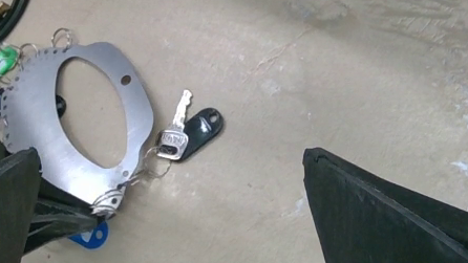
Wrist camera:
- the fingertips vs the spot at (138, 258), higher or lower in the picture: higher
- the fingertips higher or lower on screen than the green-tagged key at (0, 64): lower
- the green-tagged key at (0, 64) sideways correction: 6 in left
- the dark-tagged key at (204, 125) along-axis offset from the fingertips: 4 in
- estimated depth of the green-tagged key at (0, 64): 16 in
